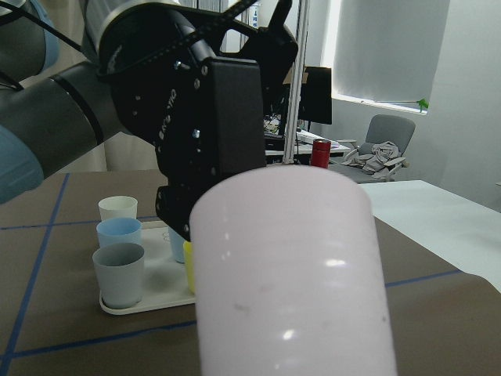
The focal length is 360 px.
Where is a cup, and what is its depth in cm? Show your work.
Pixel: (126, 269)
Edges: (118, 244), (118, 308)
Apparent size = 308 - 244 = 64 px
Physical size ≈ 10.0 cm
Distance = focal length × physical size / apparent size = 360 × 10.0 / 64 = 56.2 cm
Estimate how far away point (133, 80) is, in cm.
26.5
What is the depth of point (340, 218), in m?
0.140
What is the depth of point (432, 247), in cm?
105.5
